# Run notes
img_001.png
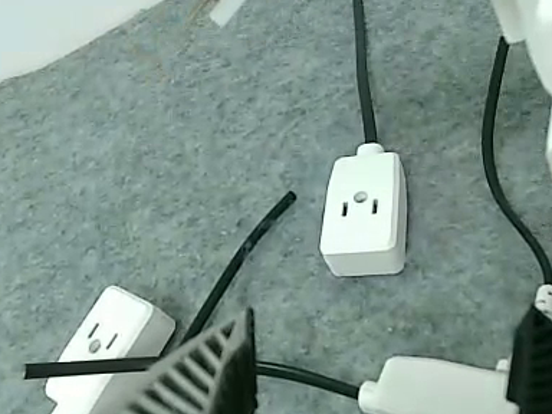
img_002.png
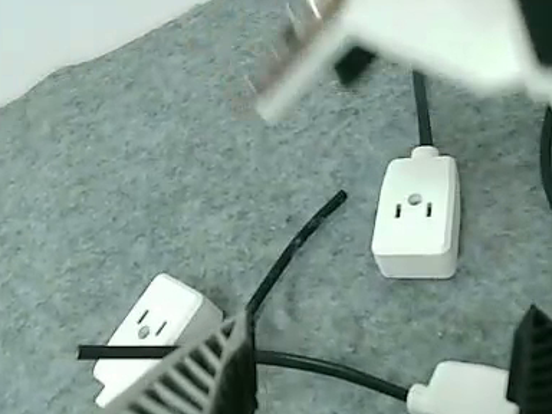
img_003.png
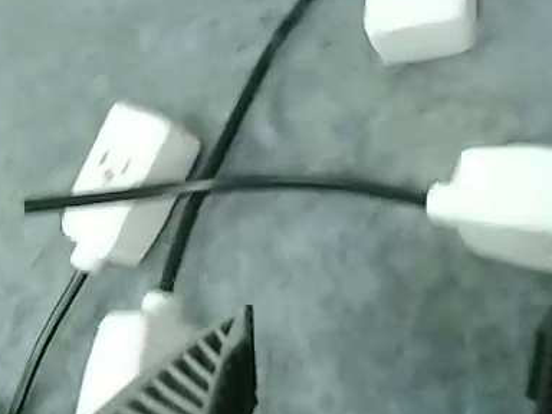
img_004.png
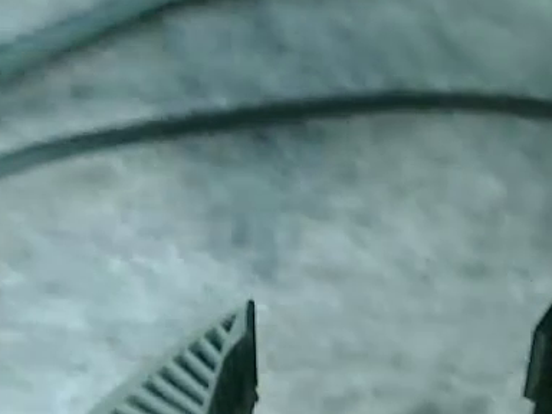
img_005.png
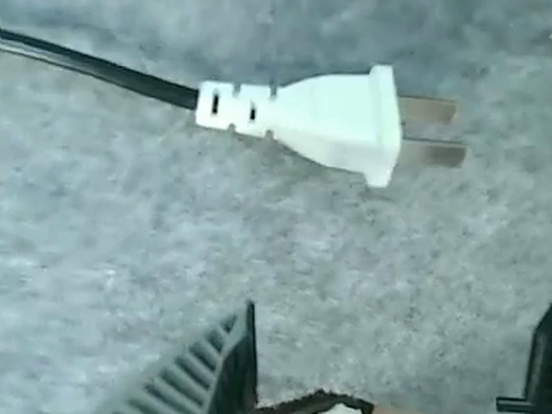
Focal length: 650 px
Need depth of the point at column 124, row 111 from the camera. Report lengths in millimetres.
Looks like 137 millimetres.
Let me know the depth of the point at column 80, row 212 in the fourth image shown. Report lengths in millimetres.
It's about 126 millimetres away.
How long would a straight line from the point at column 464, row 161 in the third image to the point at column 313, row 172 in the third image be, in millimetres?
Around 62 millimetres, point to point.
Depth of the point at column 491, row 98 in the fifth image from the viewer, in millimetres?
Roughly 141 millimetres from the viewpoint.
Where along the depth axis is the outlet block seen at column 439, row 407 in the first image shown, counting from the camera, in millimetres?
The outlet block seen at column 439, row 407 in the first image shown sits about 182 millimetres away.
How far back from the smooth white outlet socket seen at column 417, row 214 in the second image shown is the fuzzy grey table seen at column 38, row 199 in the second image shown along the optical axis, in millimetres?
Something like 140 millimetres.
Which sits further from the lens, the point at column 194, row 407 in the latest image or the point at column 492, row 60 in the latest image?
The point at column 492, row 60 in the latest image is the more distant one.
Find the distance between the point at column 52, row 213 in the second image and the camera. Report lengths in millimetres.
I'd estimate 369 millimetres.
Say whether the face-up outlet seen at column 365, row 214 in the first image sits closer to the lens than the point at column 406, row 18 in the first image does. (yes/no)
yes
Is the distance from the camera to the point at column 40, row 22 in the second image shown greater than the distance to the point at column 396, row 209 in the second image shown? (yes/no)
yes
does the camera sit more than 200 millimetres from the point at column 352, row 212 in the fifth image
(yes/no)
no
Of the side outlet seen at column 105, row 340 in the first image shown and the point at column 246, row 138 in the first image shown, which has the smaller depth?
The side outlet seen at column 105, row 340 in the first image shown is the nearer one.
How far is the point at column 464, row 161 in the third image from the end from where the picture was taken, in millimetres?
Its depth is about 150 millimetres.
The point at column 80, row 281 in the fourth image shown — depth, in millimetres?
Close to 134 millimetres.
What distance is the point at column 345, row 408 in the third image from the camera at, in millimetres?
Looks like 167 millimetres.
